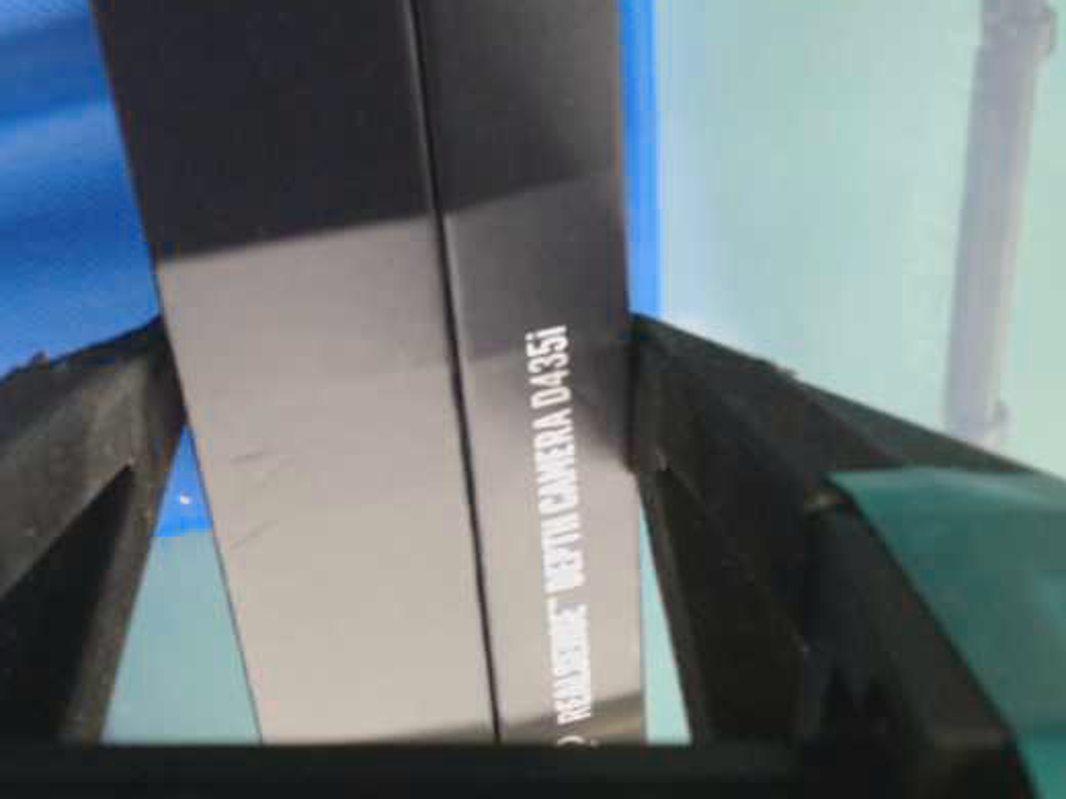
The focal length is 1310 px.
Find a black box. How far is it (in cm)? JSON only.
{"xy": [357, 9], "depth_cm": 12.9}
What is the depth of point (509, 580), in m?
0.16
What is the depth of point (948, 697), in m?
0.08
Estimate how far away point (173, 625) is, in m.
0.26
